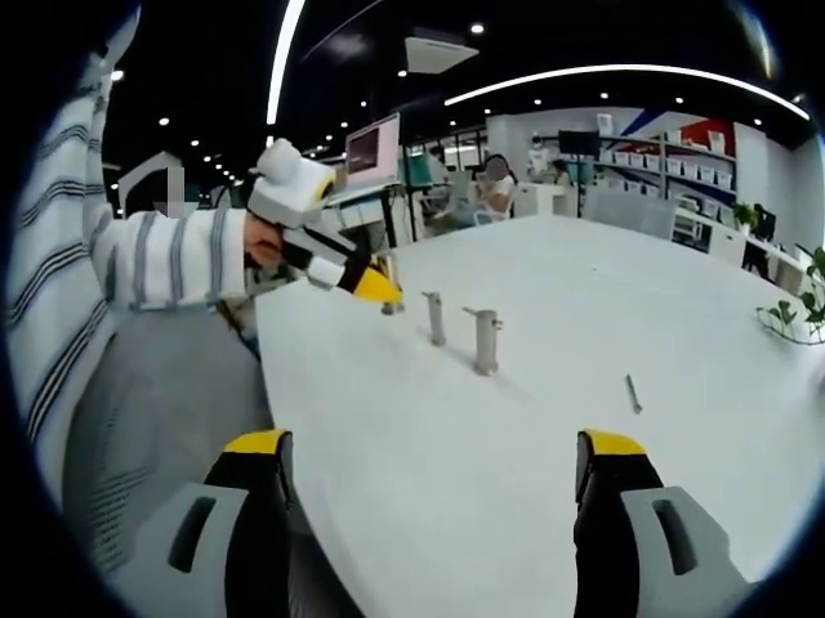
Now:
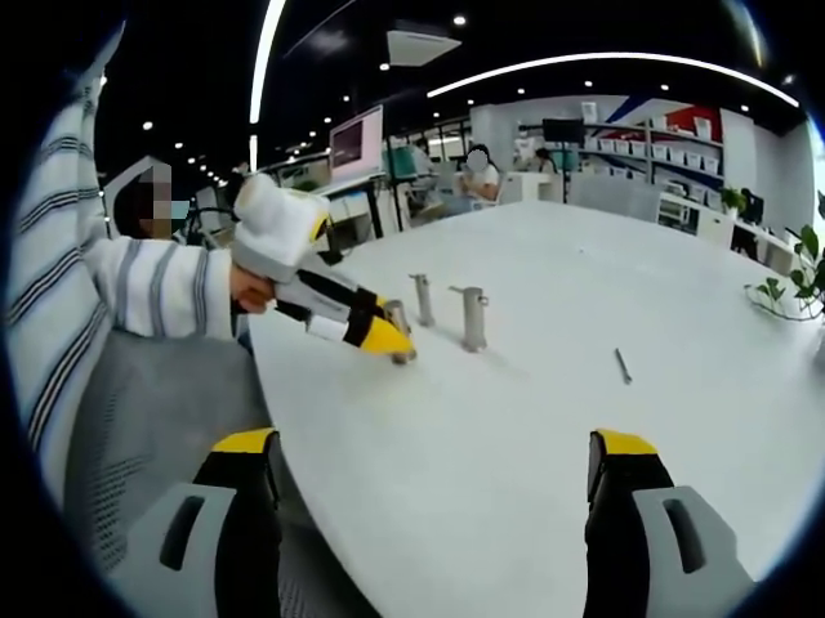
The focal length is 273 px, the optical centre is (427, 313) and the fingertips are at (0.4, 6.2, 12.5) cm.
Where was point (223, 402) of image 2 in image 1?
[228, 410]
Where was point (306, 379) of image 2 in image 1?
[313, 390]
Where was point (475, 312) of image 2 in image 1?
[488, 335]
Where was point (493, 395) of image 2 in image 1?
[501, 420]
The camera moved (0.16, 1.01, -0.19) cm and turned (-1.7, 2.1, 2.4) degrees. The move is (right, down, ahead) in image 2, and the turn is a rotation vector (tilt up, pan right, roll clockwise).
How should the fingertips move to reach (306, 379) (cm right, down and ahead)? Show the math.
In image 1: (313, 390)
Lens distortion: small
With the camera's turn undone = (313, 390) rotated by (1.7, -2.1, -2.4) degrees = (305, 387)
Shift in y = 387 − 379 = 8 px, too small to triangulate
Depth by eye ≈ 26.3 cm
Right of the camera ≈ -12.8 cm
Down from the camera ≈ 7.0 cm
Offset = (right, down, depth) − fingertips = (-12.8, 7.0, 26.3) − (0.4, 6.2, 12.5) = (-13.2, 0.8, 13.8) cm
Would the fingertips close on that exact spot? no
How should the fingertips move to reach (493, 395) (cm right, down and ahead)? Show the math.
In image 1: (501, 420)
Lens distortion: too large to triangulate
Depth by eye ≈ 21.8 cm
Right of the camera ≈ 5.5 cm
Down from the camera ≈ 7.0 cm
Offset = (right, down, depth) − fingertips = (5.5, 7.0, 21.8) − (0.4, 6.2, 12.5) = (5.1, 0.8, 9.3) cm
Would the fingertips close on that exact spot? no
